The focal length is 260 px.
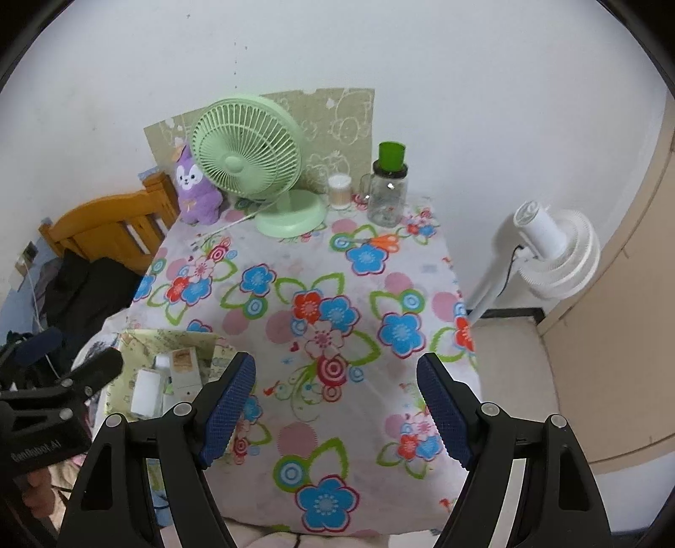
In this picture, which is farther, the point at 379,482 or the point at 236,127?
the point at 236,127

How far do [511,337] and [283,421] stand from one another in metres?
1.31

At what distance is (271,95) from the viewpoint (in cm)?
44.7

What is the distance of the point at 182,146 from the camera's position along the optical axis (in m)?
0.51

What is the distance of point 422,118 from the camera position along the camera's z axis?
0.48 metres

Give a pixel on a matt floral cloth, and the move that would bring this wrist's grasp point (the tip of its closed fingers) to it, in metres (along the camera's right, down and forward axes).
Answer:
(321, 304), offset (-0.026, -0.009, 0.329)

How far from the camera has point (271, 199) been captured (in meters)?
0.61

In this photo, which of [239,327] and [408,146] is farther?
[408,146]

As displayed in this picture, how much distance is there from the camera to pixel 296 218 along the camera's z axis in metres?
0.57

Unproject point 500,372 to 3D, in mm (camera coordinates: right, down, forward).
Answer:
(820, 418, 1059)

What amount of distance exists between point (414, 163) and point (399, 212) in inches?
6.60

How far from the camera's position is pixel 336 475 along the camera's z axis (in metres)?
0.29

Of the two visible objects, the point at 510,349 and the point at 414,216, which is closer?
the point at 414,216

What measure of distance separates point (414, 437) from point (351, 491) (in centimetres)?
11.8

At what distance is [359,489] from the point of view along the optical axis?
276mm

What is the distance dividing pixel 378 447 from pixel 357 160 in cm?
60.5

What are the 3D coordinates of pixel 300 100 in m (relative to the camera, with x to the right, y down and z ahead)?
(-0.078, -0.417, 0.461)

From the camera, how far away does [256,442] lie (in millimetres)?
319
